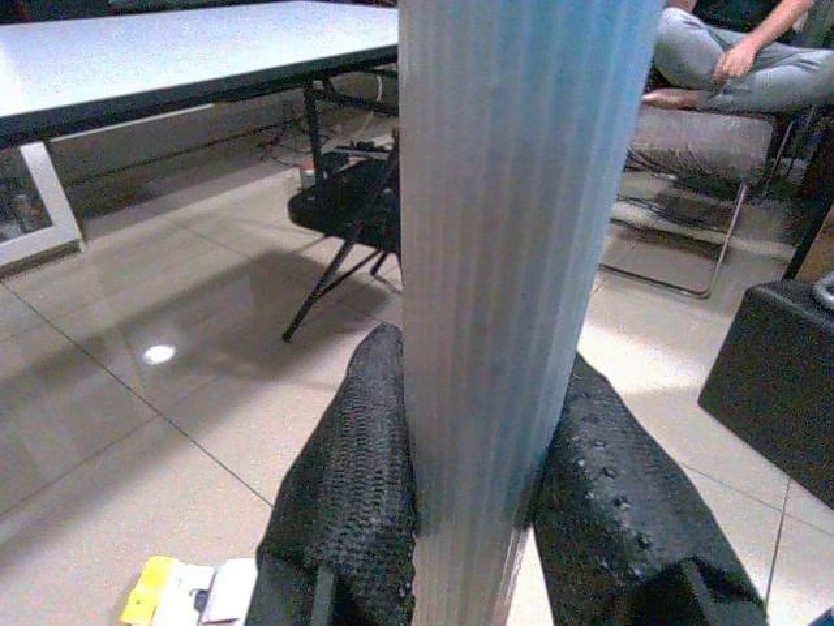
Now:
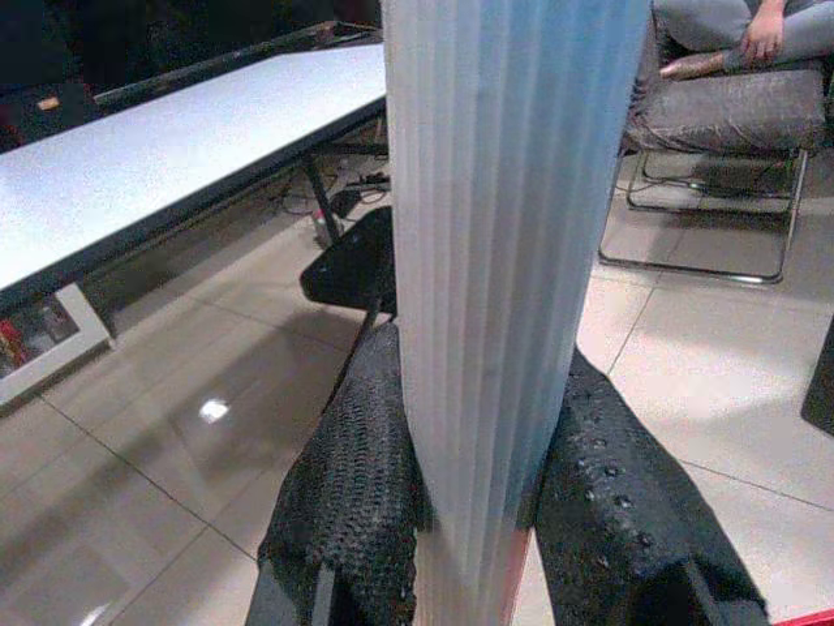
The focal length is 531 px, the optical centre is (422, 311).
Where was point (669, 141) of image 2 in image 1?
[635, 154]
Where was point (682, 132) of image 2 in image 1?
[648, 148]
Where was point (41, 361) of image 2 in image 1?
[5, 248]
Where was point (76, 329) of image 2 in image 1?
[48, 223]
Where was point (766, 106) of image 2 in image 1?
[721, 140]
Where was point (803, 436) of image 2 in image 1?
[698, 420]
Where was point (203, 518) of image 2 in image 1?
[154, 409]
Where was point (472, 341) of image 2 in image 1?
moved
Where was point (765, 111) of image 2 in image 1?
[719, 144]
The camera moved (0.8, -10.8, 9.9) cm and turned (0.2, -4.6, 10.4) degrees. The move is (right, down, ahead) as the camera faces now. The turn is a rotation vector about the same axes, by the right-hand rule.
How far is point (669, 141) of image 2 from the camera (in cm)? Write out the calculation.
Same point in image 1: (635, 154)
Lens distortion: small
With the camera's turn undone = (635, 154) rotated by (-0.2, 4.6, -10.4) degrees = (652, 110)
Shift in y = 110 - 141 = -31 px
Pixels from centre = 110 - 311 = -201 px
Depth = (focal length * move down - pixels from centre * move ahead) / shift = (531 * (-10.8) - (-201) * 9.9) / (-31) = (-5734.8 - (-1989.9)) / (-31) = -3744.9 / (-31) = 120.8 cm
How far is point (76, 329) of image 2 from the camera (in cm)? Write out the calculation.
Same point in image 1: (48, 223)
Lens distortion: small
With the camera's turn undone = (48, 223) rotated by (-0.2, 4.6, -10.4) degrees = (100, 291)
Shift in y = 291 - 329 = -38 px
Pixels from centre = 291 - 311 = -20 px
Depth = (focal length * move down - pixels from centre * move ahead) / shift = (531 * (-10.8) - (-20) * 9.9) / (-38) = (-5734.8 - (-198)) / (-38) = -5536.8 / (-38) = 145.7 cm
